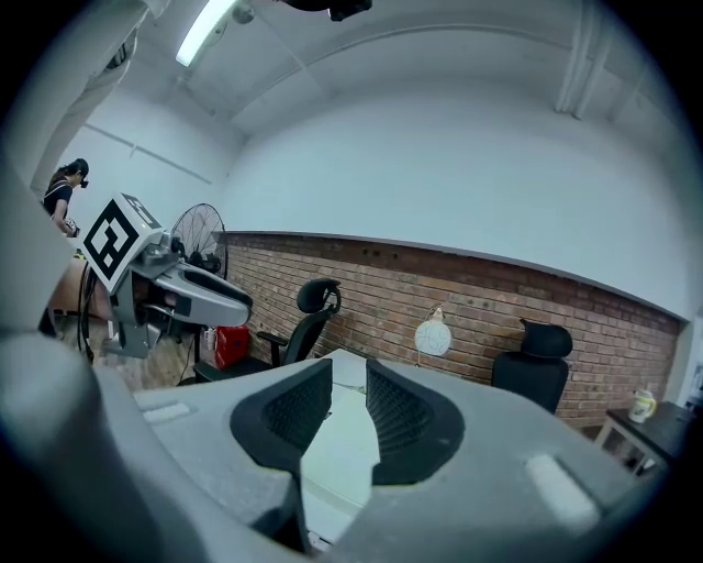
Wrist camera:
What's the range from the camera to pixel (316, 293) (m)?
Close to 0.725 meters.
distance camera pixel (348, 356)
Answer in m.
Around 0.882 meters.
Can you tell how far pixel (422, 235) is from the camera (m)?
Around 0.769 meters.
Give me the direct distance from pixel (406, 311) to pixel (316, 293). Answer in m.
My estimate is 0.492 meters.
distance pixel (393, 311) and pixel (242, 143)
Answer in m.
Approximately 3.433 meters.
State how much farther from the camera pixel (242, 143) is than pixel (406, 311). Answer in m.
It's 1.198 meters farther away.
What's the distance from my viewpoint to pixel (393, 311) (m)?
0.906 meters from the camera.
Estimate, in the real 3D scene, the distance from pixel (348, 356) to pixel (422, 235). Answer in m.
That's roughly 0.744 meters.
